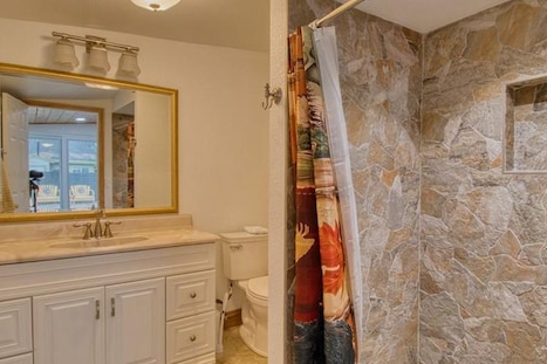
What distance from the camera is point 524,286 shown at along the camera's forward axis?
156cm

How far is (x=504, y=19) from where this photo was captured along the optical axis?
5.43 ft

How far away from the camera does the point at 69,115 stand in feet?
8.12

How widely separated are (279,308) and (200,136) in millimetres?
1706

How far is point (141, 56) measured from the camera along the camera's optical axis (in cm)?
265

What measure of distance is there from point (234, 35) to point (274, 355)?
2092mm

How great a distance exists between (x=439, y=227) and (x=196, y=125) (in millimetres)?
1923

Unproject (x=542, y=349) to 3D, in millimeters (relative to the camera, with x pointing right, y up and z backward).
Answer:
(1215, -756, -1482)

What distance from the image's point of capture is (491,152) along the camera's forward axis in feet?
5.58

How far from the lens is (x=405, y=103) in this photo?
1947 millimetres

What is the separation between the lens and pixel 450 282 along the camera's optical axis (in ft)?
6.13

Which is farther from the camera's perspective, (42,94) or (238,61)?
(238,61)

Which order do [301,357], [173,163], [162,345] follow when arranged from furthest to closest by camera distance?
1. [173,163]
2. [162,345]
3. [301,357]

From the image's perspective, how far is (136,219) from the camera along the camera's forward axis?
2625 mm

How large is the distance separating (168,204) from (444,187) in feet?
6.33

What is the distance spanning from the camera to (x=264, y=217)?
315 cm

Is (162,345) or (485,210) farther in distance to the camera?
(162,345)

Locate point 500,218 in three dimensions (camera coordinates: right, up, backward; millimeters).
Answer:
(1122, -179, -1657)

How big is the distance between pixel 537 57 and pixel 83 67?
264cm

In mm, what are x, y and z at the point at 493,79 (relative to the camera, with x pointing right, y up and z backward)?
(1099, 513, -1694)

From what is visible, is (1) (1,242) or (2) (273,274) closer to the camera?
(2) (273,274)

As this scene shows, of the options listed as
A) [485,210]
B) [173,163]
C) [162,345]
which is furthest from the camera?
[173,163]

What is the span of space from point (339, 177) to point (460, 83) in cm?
101
